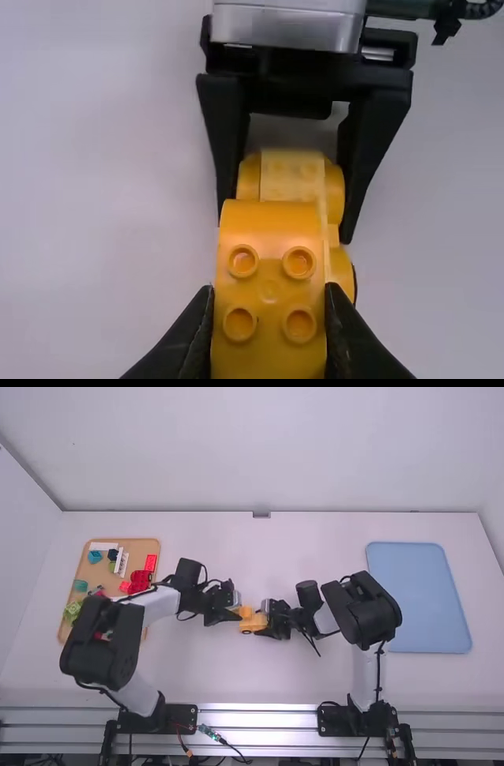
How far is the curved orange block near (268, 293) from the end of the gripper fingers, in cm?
~1 cm.

